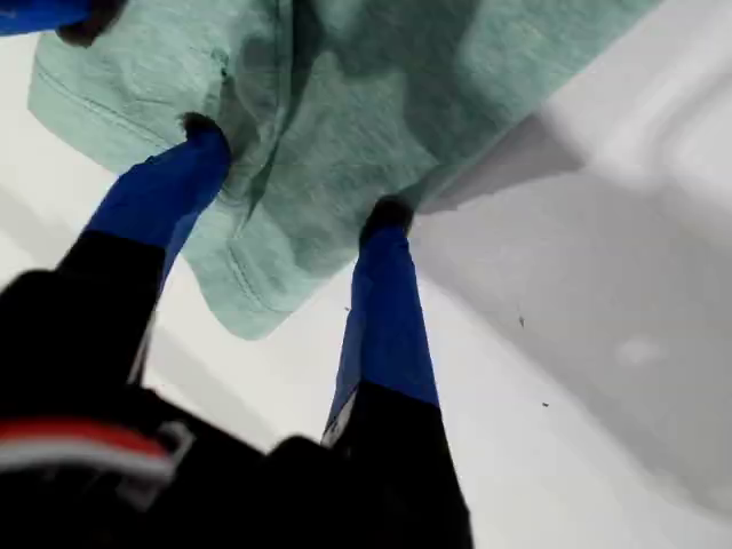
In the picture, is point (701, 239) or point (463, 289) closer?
point (701, 239)

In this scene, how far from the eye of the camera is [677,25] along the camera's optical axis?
11.0cm

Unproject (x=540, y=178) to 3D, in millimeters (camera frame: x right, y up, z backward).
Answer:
(44, 24, -138)

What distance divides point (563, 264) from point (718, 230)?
35 millimetres

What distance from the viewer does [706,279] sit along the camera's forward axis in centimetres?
13.1

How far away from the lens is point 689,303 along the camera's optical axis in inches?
5.36

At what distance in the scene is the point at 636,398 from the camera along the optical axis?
157 mm

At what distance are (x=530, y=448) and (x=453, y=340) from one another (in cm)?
4.5

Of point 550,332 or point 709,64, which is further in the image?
point 550,332

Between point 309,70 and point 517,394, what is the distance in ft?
0.38

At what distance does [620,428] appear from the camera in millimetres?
164

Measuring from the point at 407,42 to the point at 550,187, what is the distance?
49mm

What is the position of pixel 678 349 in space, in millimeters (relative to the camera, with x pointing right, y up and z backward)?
(80, -19, -143)

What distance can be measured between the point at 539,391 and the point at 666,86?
9.3cm

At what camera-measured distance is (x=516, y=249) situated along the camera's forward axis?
152mm

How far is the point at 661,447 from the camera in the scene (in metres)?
0.16

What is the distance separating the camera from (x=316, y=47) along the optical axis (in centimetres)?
14.4

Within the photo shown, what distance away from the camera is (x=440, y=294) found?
0.564ft

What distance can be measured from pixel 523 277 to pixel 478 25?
0.07 m

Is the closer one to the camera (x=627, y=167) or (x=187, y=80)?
(x=627, y=167)

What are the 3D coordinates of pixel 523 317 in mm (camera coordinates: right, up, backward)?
(46, -12, -161)
